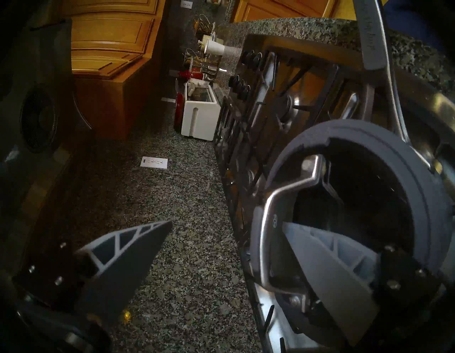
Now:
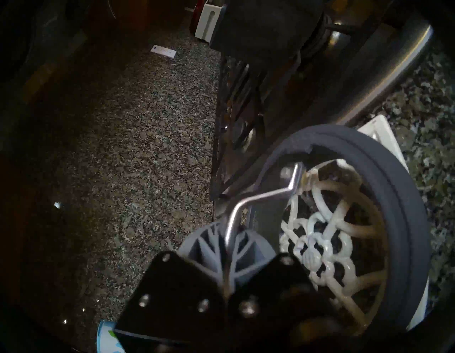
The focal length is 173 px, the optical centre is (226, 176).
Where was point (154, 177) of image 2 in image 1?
[191, 347]
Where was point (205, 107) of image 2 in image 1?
[216, 224]
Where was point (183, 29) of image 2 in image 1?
[167, 127]
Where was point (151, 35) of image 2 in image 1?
[135, 144]
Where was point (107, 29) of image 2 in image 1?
[84, 145]
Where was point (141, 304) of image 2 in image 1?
on the gripper
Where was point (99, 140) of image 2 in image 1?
hidden
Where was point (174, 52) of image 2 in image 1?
[166, 161]
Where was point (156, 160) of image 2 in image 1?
[185, 324]
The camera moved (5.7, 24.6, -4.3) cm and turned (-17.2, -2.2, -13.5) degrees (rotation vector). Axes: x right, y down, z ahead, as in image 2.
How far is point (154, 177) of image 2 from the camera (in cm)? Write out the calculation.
Match in image 1: (191, 347)
Lens distortion: too large to triangulate
Estimated depth: about 46.7 cm
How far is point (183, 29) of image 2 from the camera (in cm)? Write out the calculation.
Match in image 1: (167, 127)
Lens distortion: too large to triangulate
Estimated depth: about 90.5 cm
